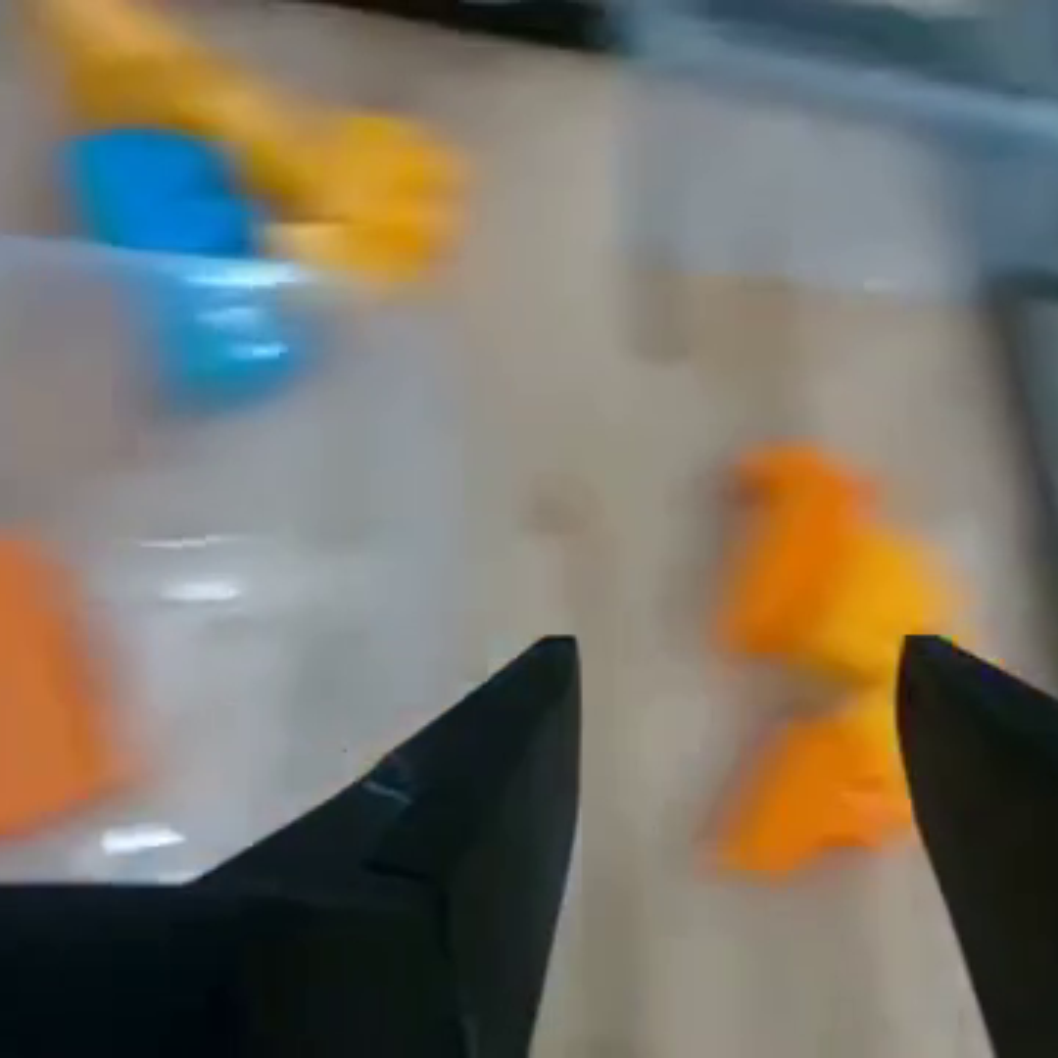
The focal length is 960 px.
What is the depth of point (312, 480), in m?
0.399
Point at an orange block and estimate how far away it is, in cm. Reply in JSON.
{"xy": [24, 762], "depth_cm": 30.2}
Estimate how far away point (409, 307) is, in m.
0.446
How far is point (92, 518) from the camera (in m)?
0.367
